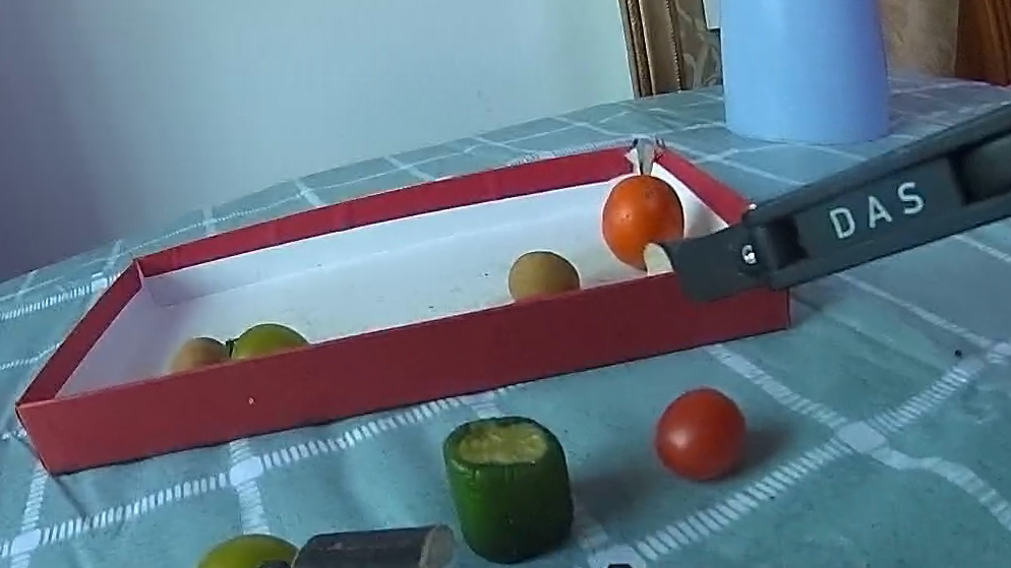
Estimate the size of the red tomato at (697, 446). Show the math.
True span ≈ 2.8 cm
Opposite edges: (689, 481), (712, 388)
Span in pixels = √((712 - 689)² + (481 - 388)²) = 96 px
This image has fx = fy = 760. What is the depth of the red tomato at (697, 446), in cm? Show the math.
Distance from the camera = focal length · true span / span in pixels = 760 · 2.8 / 96 = 22.2 cm
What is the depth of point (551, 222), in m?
0.43
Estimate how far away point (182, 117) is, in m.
1.14
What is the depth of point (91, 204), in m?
1.18
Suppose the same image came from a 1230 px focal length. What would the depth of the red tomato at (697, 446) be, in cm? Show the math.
Distance from the camera = focal length · true span / span in pixels = 1230 · 2.8 / 96 = 35.9 cm
